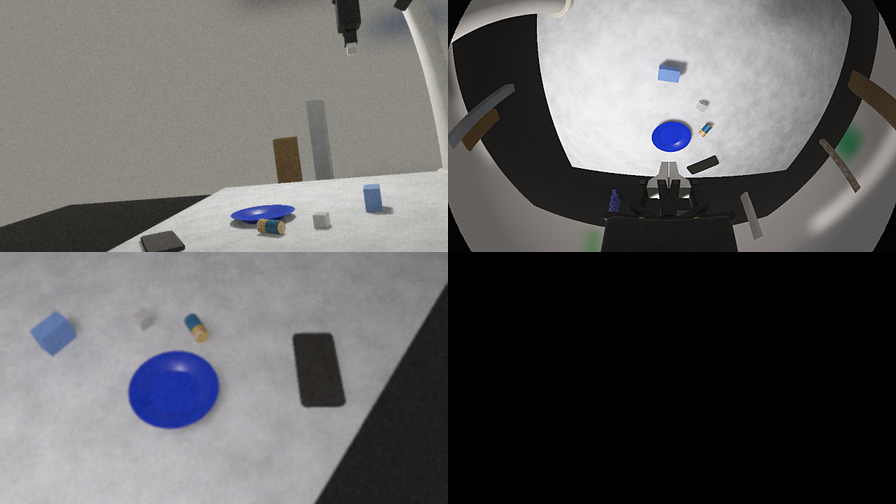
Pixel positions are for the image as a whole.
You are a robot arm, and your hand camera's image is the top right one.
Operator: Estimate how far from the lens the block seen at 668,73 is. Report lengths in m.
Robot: Its depth is about 0.362 m.
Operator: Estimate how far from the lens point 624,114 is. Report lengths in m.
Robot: Its depth is about 0.479 m.
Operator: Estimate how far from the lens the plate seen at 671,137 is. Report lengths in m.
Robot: Its depth is about 0.542 m.
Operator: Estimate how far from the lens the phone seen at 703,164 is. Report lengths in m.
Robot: Its depth is about 0.646 m.
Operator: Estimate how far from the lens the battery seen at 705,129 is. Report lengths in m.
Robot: Its depth is about 0.508 m.
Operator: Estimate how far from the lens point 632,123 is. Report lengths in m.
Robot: Its depth is about 0.503 m.
